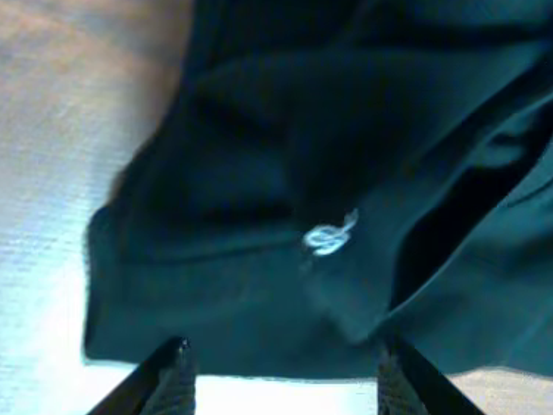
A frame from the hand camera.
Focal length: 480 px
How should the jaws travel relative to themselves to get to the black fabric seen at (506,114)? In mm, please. right: 70 mm, up: 30 mm and forward: 69 mm
